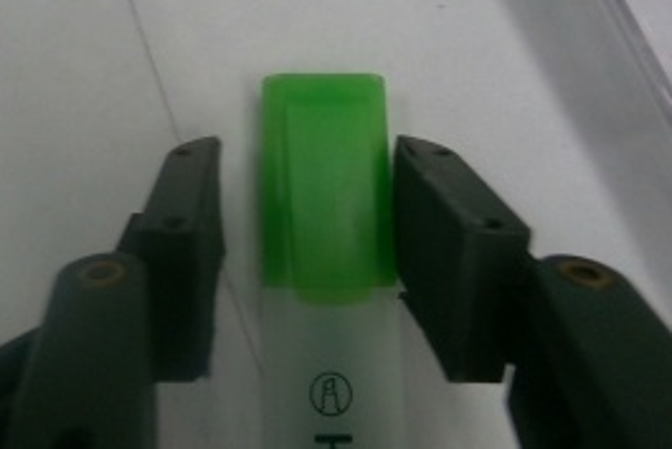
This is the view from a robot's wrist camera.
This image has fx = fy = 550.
[request] How wide should I open the fingers to get around the green cap?
[reply] 0.023 m
[request] Length of the green cap?
[reply] 0.041 m
[request] Compute the depth of the green cap in camera coordinates.
[reply] 0.097 m
[request] How far is the green marker from where the picture was taken?
[reply] 0.093 m
